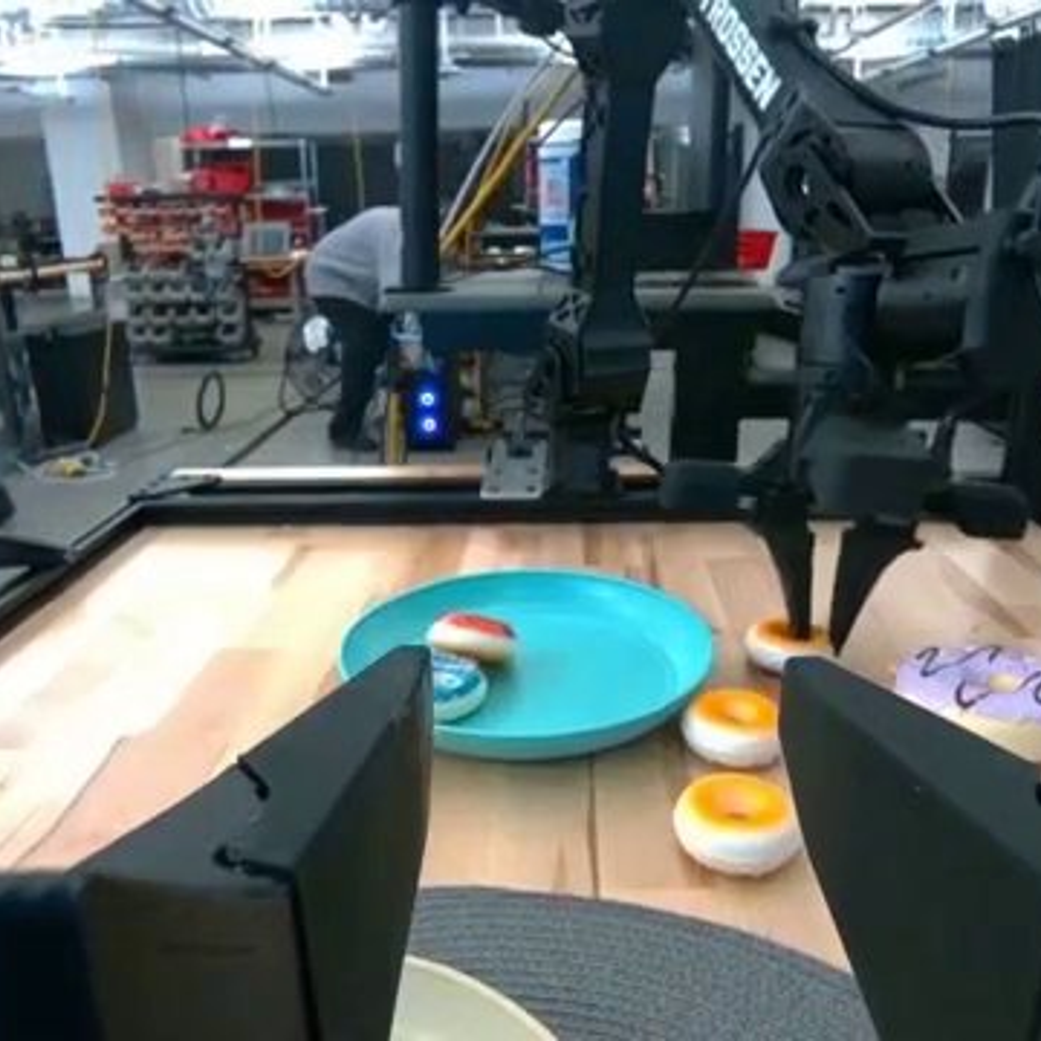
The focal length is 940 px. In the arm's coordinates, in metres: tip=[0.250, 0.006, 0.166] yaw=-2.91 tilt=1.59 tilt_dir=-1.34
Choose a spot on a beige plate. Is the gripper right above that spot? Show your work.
Beige plate: at (440, 999)
Spot straight below the gripper: below the image
Error right in the image ≈ -0.040 m
Error up in the image ≈ 0.112 m
Image right, in the arm's axes = (cos(yaw), sin(yaw)) = (cos(-2.91), sin(-2.91)) = (-0.973, -0.230)
Image up, in the arm's axes = (-sin(yaw), cos(yaw)) = (0.230, -0.973)
Move = error right × image right + error up × image up = -0.040 × (-0.973, -0.230) + 0.112 × (0.230, -0.973) = (0.065, -0.100) m
New position = tip + move = (0.250, 0.006) + (0.065, -0.100) = (0.315, -0.094) m
Length of the move = √(0.065² + (-0.100)²) = 0.119 m
Lined up (within 0.02 m)? 0.119 ≥ 0.02, so no
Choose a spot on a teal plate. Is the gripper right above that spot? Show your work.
Teal plate: at (614, 660)
Spot straight below the gripper: below the image
Error right in the image ≈ 0.027 m
Error up in the image ≈ 0.345 m
Image right, in the arm's axes = (cos(yaw), sin(yaw)) = (cos(-2.91), sin(-2.91)) = (-0.973, -0.230)
Image up, in the arm's axes = (-sin(yaw), cos(yaw)) = (0.230, -0.973)
Move = error right × image right + error up × image up = 0.027 × (-0.973, -0.230) + 0.345 × (0.230, -0.973) = (0.053, -0.342) m
New position = tip + move = (0.250, 0.006) + (0.053, -0.342) = (0.303, -0.336) m
Length of the move = √(0.053² + (-0.342)²) = 0.346 m
Lined up (within 0.02 m)? 0.346 ≥ 0.02, so no
